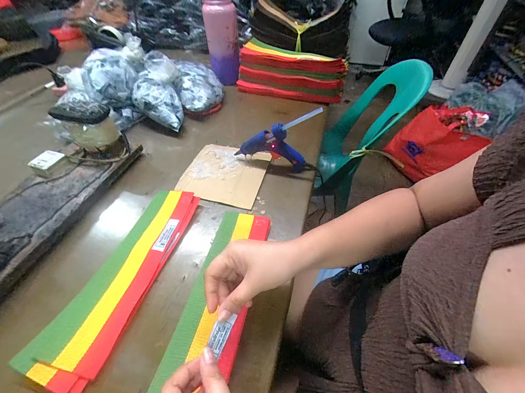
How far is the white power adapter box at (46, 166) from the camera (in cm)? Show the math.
Opposite edges: (55, 151), (37, 175)
Actual size ≈ 5.9 cm
Apparent size = √((55 - 37)² + (175 - 151)²) = 30 px
Focal length ≈ 230 px
Depth = focal length · actual size / apparent size = 230 · 5.9 / 30 = 45.2 cm
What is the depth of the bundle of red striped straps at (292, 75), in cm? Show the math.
Opposite edges: (239, 61), (344, 84)
Actual size ≈ 30.7 cm
Apparent size = √((344 - 239)² + (84 - 61)²) = 107 px
Depth = focal length · actual size / apparent size = 230 · 30.7 / 107 = 66.0 cm
